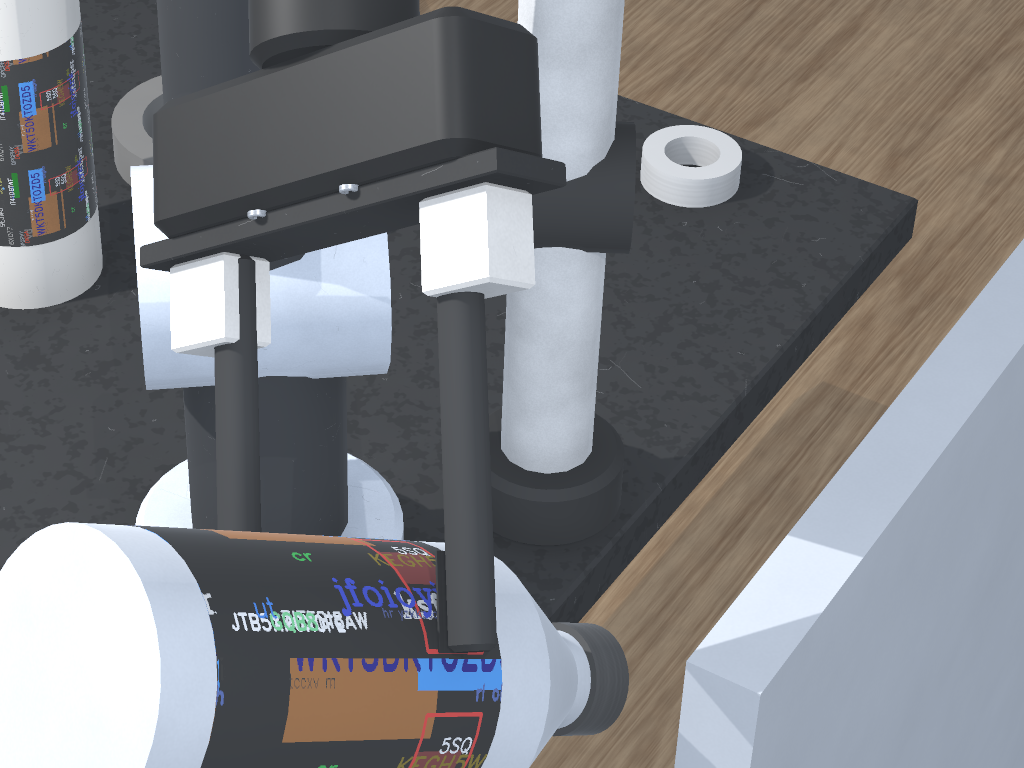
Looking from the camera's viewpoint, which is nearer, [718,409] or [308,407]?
[308,407]

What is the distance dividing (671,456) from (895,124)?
192.2 centimetres

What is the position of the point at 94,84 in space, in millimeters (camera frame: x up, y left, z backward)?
(179, 250, -1416)

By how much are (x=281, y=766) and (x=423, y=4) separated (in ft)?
9.031

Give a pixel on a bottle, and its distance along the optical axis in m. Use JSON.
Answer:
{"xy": [276, 657], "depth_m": 0.513}

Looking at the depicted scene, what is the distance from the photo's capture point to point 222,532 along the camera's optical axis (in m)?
0.539

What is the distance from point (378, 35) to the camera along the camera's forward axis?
1.855 ft

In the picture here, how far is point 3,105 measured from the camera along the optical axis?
1.162 metres

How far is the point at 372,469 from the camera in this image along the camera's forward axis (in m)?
1.096

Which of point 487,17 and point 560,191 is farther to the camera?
point 560,191

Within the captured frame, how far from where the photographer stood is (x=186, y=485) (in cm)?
108.2

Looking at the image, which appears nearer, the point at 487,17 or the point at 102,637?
the point at 102,637

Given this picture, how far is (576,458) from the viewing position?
1098 millimetres

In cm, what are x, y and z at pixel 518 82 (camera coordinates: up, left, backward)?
(7.2, -0.2, -56.1)

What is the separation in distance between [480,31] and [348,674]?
152 mm

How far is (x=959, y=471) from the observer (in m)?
0.659

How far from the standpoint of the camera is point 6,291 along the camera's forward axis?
4.044 ft

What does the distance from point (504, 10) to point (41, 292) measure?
6.661 ft
